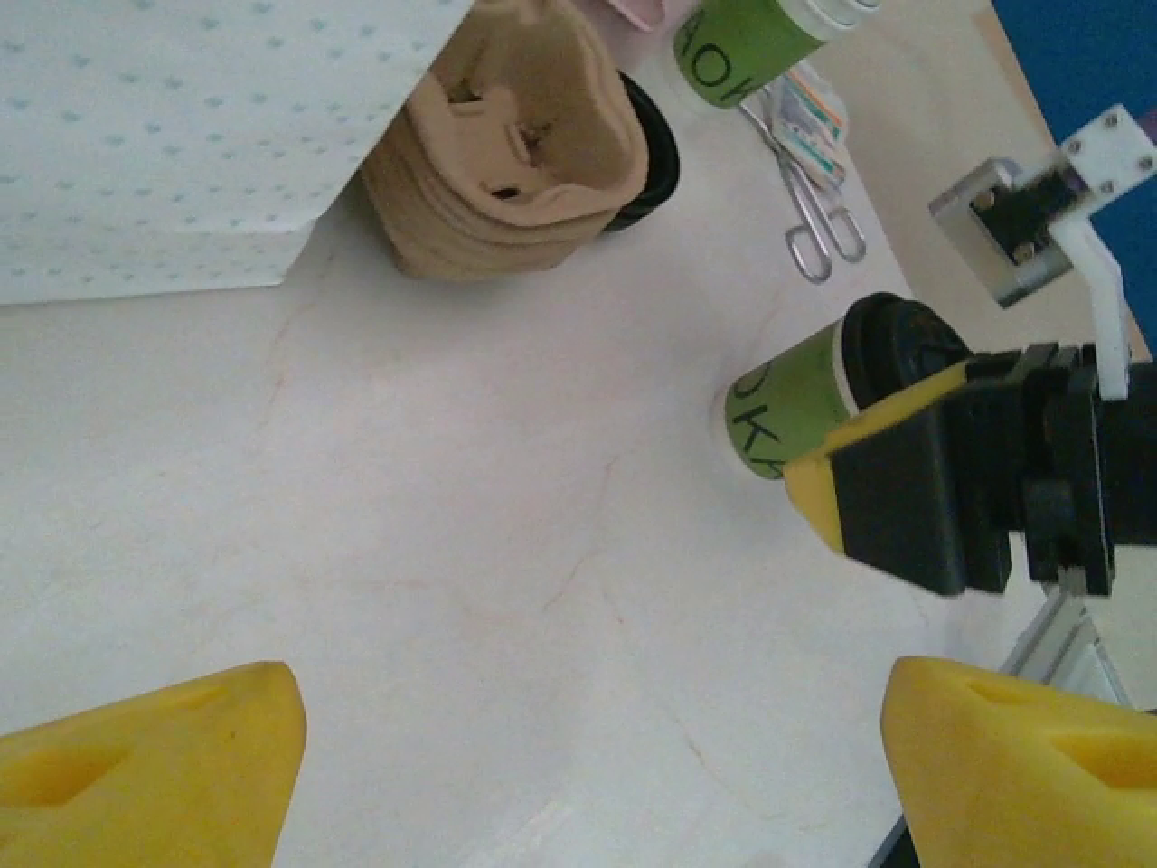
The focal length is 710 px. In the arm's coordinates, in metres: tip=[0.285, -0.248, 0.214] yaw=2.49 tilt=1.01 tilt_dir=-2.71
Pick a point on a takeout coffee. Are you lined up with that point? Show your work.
Takeout coffee: pixel (818, 395)
Where the gripper would land if lowered vertically: (249, 717)
Offset right in the picture ≈ 0.223 m
Offset up in the picture ≈ 0.148 m
Picture right, in the arm's axes = (cos(yaw), sin(yaw)) = (cos(2.49), sin(2.49)) = (-0.795, 0.606)
Picture up, in the arm's axes = (-sin(yaw), cos(yaw)) = (-0.606, -0.795)
Move = offset right × picture right + offset up × picture up = 0.223 × (-0.795, 0.606) + 0.148 × (-0.606, -0.795) = (-0.267, 0.017) m
Goal = tip + move = (0.285, -0.248) + (-0.267, 0.017) = (0.018, -0.231) m
Distance to move = √((-0.267)² + 0.017²) = 0.268 m
Lined up (within 0.02 m)? 0.268 ≥ 0.02, so no
